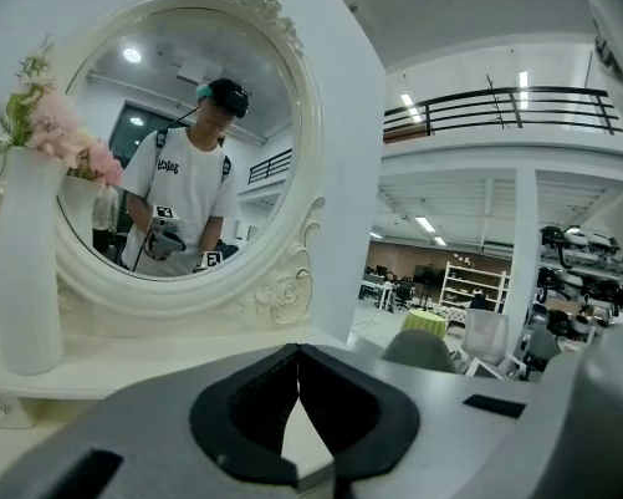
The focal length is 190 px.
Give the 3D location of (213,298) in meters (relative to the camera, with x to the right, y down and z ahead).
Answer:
(-0.163, 0.082, 0.283)

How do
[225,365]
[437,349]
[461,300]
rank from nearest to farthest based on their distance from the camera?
[225,365]
[437,349]
[461,300]

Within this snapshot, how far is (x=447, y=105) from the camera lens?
219.7cm

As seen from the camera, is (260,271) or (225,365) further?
(260,271)

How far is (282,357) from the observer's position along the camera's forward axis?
0.284ft

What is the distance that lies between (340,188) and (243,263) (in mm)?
360

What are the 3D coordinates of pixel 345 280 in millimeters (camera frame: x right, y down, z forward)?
(112, 103, 617)

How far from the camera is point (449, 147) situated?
1.918 m

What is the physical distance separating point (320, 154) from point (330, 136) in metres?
0.116

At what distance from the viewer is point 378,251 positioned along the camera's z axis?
5.663 metres

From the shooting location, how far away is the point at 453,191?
265.7cm

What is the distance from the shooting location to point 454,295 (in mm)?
4924

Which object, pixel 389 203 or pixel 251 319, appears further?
pixel 389 203

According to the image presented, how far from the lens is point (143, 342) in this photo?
210 mm

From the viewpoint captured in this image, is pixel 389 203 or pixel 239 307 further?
pixel 389 203

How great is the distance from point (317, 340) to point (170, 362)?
298mm

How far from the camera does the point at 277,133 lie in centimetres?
38.4

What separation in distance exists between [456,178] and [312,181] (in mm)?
2792

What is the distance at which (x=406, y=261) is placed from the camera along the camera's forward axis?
5.461 metres

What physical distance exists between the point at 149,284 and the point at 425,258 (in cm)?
634.9

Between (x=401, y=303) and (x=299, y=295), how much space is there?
5.778 meters

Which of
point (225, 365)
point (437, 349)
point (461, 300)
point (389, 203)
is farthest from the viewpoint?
point (461, 300)

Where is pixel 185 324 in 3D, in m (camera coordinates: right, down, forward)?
(-0.209, 0.126, 0.262)
